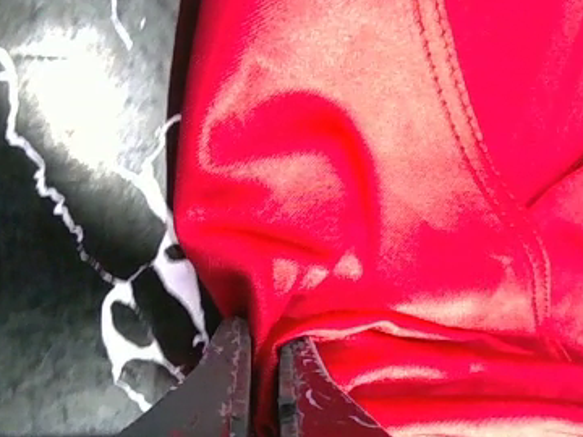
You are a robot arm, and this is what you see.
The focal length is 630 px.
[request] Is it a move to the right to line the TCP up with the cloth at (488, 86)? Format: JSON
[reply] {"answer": true}
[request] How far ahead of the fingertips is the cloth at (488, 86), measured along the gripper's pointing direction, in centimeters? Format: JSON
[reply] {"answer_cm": 6.5}
